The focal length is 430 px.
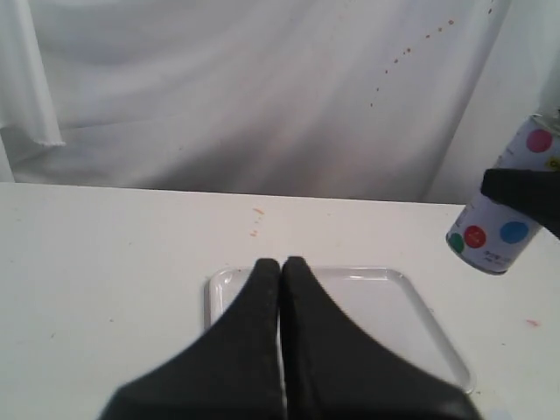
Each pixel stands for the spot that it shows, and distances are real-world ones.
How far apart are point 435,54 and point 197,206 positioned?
0.529m

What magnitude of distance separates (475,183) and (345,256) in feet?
1.617

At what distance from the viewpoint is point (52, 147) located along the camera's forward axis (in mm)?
796

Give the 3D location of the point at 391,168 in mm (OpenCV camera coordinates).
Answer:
(242, -47, 921)

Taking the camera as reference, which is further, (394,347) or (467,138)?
(467,138)

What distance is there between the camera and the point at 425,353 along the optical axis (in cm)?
47.3

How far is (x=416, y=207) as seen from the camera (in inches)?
30.97

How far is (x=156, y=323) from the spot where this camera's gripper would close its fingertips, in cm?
38.5

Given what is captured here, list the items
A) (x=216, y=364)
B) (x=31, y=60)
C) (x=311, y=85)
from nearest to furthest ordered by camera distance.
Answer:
(x=216, y=364) → (x=31, y=60) → (x=311, y=85)

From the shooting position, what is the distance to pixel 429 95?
859 mm

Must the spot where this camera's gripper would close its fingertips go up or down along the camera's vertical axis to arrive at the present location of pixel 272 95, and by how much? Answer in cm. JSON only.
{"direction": "up", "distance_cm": 21.1}

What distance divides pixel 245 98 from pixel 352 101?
20.8 centimetres

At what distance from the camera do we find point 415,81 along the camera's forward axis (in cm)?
84.2

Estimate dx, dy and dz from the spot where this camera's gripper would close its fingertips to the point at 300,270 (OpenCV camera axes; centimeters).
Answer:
(0.4, -1.2, -1.2)

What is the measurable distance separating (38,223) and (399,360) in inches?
24.91

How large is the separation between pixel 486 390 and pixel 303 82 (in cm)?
57.3

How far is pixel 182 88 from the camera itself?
0.787 m

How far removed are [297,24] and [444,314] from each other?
1.739ft

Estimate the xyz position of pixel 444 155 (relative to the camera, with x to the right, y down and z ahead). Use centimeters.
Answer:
(35.7, -7.6, 92.7)

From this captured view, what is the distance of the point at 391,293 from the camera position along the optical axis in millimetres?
556

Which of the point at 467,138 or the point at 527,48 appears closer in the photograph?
the point at 527,48

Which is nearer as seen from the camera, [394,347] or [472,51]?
[394,347]

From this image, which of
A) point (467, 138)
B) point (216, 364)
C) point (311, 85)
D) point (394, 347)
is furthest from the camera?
point (467, 138)

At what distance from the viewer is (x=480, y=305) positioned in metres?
0.559

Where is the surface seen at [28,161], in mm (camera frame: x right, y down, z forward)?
(-464, -54, 809)

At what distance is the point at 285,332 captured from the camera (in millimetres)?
102

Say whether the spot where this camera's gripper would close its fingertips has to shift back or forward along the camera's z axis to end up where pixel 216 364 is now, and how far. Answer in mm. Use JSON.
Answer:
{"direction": "back", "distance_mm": 54}
